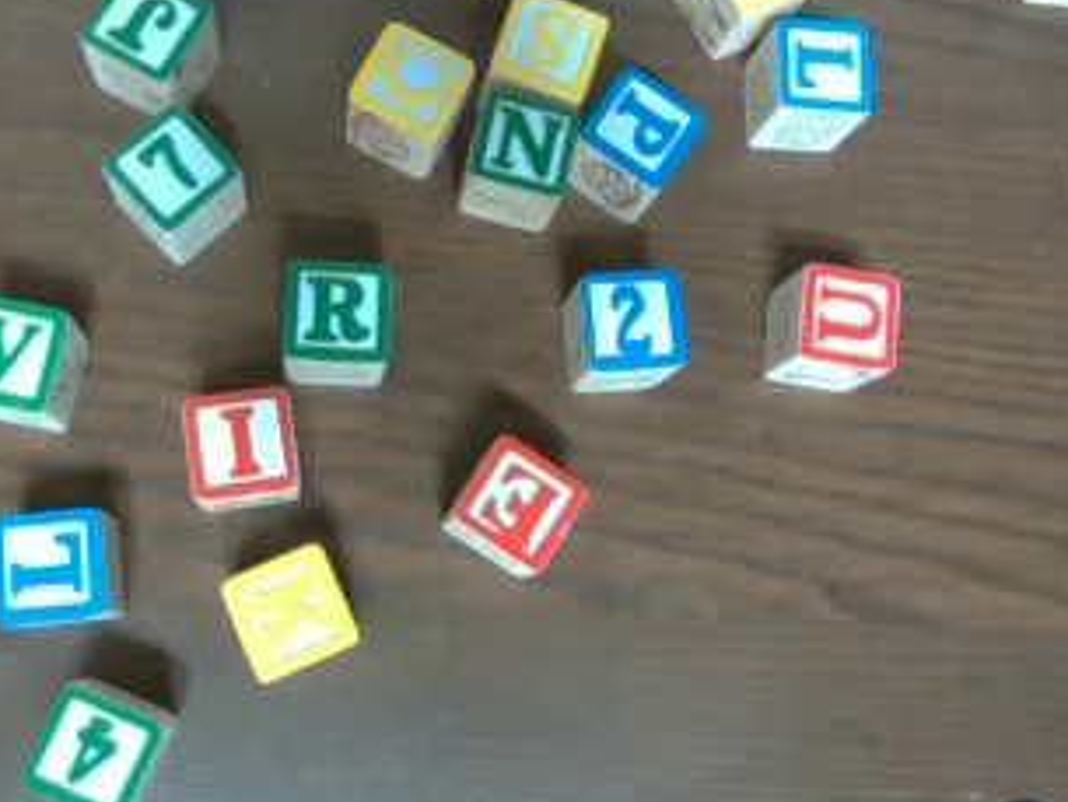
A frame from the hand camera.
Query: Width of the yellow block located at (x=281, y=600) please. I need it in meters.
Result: 0.031 m
